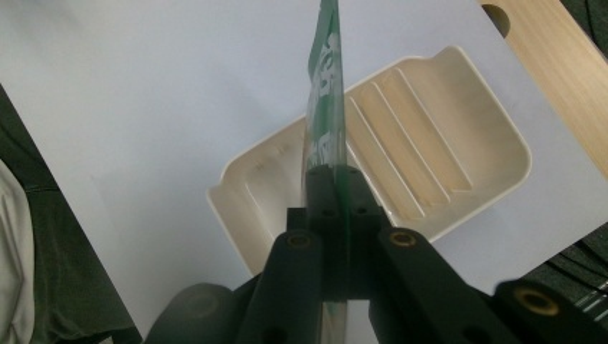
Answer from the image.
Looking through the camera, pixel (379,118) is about 315 millimeters away.
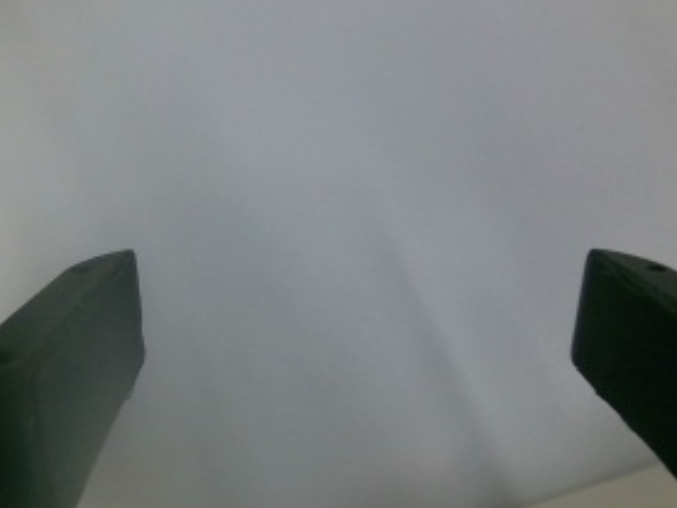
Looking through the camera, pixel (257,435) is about 205 millimeters away.
